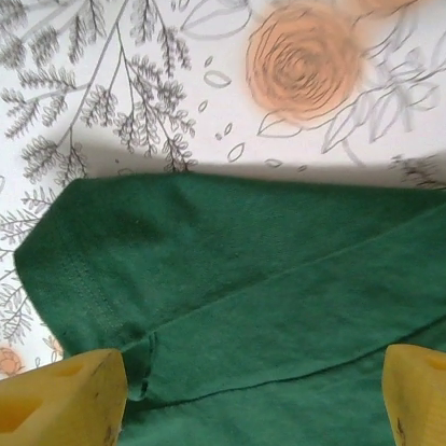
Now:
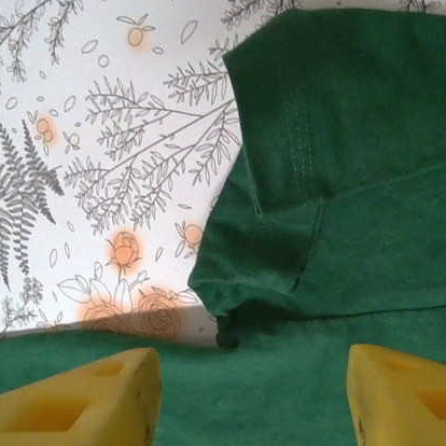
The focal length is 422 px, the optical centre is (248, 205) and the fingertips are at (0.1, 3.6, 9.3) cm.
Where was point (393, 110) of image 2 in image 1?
[177, 258]
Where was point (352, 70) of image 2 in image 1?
[130, 242]
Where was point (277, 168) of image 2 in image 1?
[86, 333]
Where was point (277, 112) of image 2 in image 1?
[70, 296]
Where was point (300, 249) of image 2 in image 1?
[142, 358]
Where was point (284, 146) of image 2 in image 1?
[86, 316]
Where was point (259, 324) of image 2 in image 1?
[130, 414]
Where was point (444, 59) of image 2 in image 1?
[208, 213]
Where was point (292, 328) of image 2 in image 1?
[154, 415]
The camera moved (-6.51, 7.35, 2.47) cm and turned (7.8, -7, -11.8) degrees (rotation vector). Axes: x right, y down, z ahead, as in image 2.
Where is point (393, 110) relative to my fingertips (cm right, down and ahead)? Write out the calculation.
Same point in image 1: (177, 258)
Lens distortion: small
With the camera's turn undone = (177, 258) rotated by (-7.8, 7, 11.8) degrees = (213, 305)
Parallax in y = 305 − 110 = 195 px
Pixels from centre = 305 − 205 = 100 px
Depth = (focal length × move down − pixels from centre × move ahead) / parallax = (422 × 7.35 − 100 × 2.47) / 195 = (3101.7 − 247) / 195 = 2854.7 / 195 = 14.6 cm
Right of the camera = (x − centre x) × depth / focal length = (393 − 248) × 14.6 / 422 = 5.0 cm
Down from the camera = (y − centre y) × depth / focal length = (110 − 205) × 14.6 / 422 = -3.3 cm
Offset = (right, down, depth) − fingertips = (5.0, -3.3, 14.6) − (0.1, 3.6, 9.3) = (4.9, -6.9, 5.3) cm
Between the fingers? no
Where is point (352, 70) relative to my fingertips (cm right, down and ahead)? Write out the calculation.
Same point in image 1: (130, 242)
Lens distortion: small
With the camera's turn undone = (130, 242) rotated by (-7.8, 7, 11.8) degrees = (171, 279)
Parallax in y = 279 − 70 = 209 px
Pixels from centre = 279 − 205 = 74 px
Depth = (focal length × move down − pixels from centre × move ahead) / parallax = (422 × 7.35 − 74 × 2.47) / 209 = (3101.7 − 182.78) / 209 = 2918.92 / 209 = 14.0 cm
Right of the camera = (x − centre x) × depth / focal length = (352 − 248) × 14.0 / 422 = 3.5 cm
Down from the camera = (y − centre y) × depth / focal length = (70 − 205) × 14.0 / 422 = -4.5 cm
Offset = (right, down, depth) − fingertips = (3.5, -4.5, 14.0) − (0.1, 3.6, 9.3) = (3.4, -8.1, 4.7) cm
Between the fingers? no
